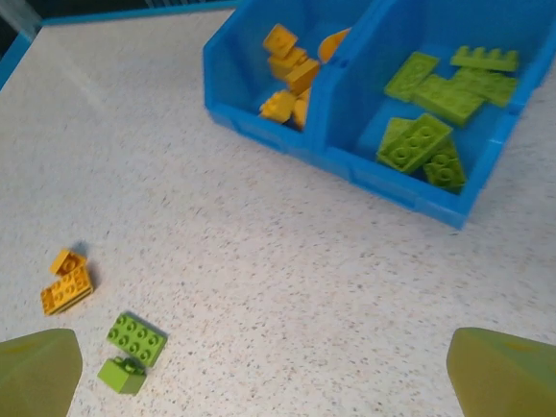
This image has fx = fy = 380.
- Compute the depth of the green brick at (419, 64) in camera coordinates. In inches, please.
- 17.1 inches.
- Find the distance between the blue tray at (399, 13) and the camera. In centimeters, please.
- 37.5 centimeters.
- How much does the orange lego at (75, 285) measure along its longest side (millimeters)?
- 64 millimeters.
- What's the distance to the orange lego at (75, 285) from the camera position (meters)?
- 0.434 meters.
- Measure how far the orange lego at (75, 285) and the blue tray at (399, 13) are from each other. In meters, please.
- 0.459 meters.
